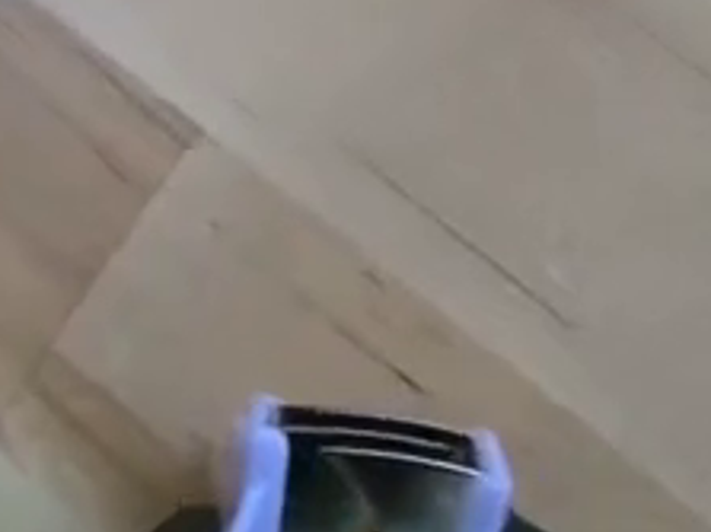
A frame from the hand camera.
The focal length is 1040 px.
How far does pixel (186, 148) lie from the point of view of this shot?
0.114 m
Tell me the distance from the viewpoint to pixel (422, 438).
0.097 m
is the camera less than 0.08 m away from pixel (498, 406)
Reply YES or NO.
NO
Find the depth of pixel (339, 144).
0.113 m
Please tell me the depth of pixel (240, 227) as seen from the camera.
0.114 m
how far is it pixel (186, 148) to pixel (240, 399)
0.029 m
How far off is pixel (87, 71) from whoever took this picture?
0.114 m
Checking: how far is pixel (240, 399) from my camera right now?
0.116 m
